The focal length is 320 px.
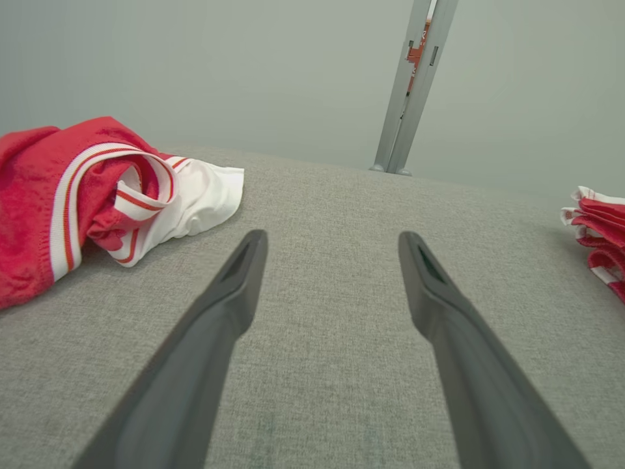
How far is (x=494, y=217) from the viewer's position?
1.118 ft

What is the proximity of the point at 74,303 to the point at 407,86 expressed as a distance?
64.8cm

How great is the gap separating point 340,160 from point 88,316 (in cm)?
61.4

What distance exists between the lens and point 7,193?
0.198 metres

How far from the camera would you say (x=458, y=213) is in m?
0.337

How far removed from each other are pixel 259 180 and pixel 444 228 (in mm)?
196

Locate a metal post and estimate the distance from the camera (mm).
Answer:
[419, 85], 627 mm

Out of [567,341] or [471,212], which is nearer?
[567,341]

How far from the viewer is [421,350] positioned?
0.196 metres

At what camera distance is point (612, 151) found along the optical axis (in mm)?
689

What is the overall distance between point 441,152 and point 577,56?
1.002 feet

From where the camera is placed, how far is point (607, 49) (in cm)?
56.4

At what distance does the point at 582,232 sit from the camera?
0.943 ft

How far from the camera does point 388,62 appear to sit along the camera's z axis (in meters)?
0.604

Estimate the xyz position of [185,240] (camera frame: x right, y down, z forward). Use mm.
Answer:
(-98, 4, 251)

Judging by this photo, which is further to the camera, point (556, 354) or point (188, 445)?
point (556, 354)

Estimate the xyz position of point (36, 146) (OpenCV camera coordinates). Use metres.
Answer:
(-0.181, -0.057, 0.206)

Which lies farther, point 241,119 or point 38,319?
point 241,119
